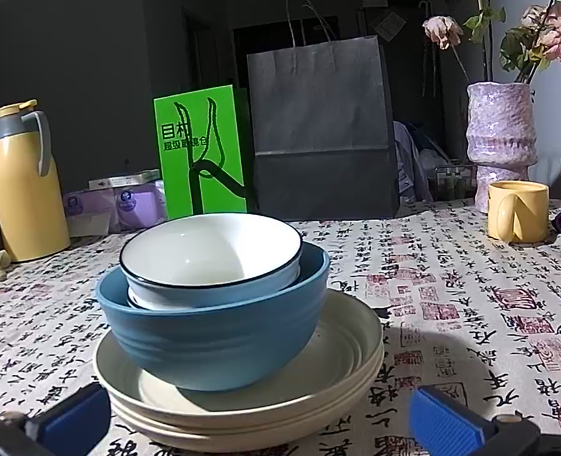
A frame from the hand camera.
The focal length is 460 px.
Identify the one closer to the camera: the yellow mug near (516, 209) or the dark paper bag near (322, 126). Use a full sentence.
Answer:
Between the dark paper bag near (322, 126) and the yellow mug near (516, 209), the nearer to the camera turns out to be the yellow mug.
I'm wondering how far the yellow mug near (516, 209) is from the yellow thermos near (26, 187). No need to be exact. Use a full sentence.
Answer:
The yellow thermos near (26, 187) and the yellow mug near (516, 209) are 865 mm apart.
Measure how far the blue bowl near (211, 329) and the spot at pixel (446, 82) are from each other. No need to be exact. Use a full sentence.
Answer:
From the blue bowl near (211, 329) to the spot at pixel (446, 82) it is 3378 mm.
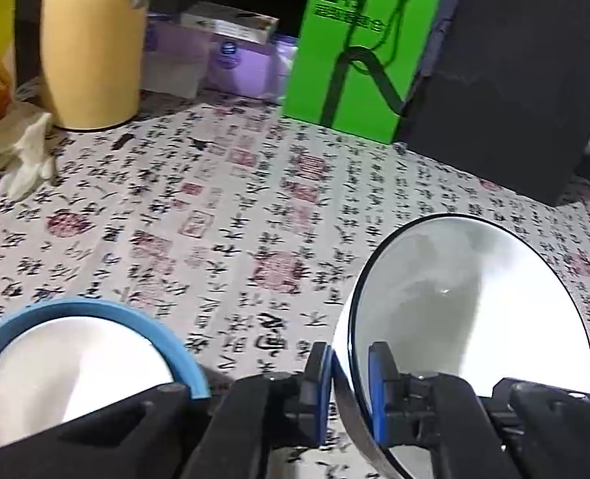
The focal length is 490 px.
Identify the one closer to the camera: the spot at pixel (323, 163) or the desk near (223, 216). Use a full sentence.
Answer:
Between the desk near (223, 216) and the spot at pixel (323, 163), the nearer to the camera turns out to be the desk near (223, 216).
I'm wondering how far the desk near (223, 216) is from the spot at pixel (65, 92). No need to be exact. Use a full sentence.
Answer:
The spot at pixel (65, 92) and the desk near (223, 216) are 276 mm apart.
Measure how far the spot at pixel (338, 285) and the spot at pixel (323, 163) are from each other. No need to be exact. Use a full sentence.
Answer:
From the spot at pixel (338, 285) to the spot at pixel (323, 163) it is 230 mm.
